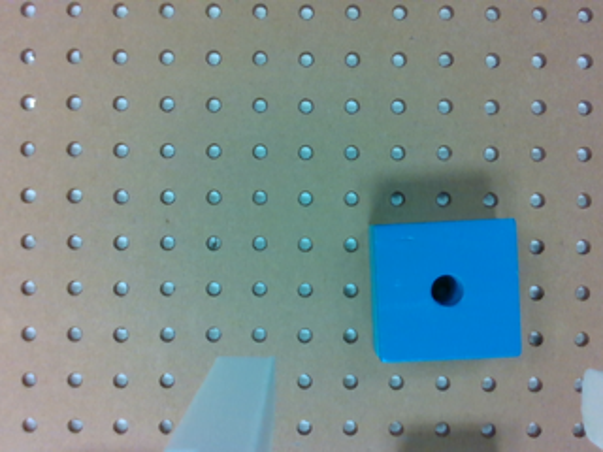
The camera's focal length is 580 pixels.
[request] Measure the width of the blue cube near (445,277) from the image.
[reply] Approx. 9.1 centimetres
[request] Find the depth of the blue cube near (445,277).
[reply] Approx. 38.3 centimetres
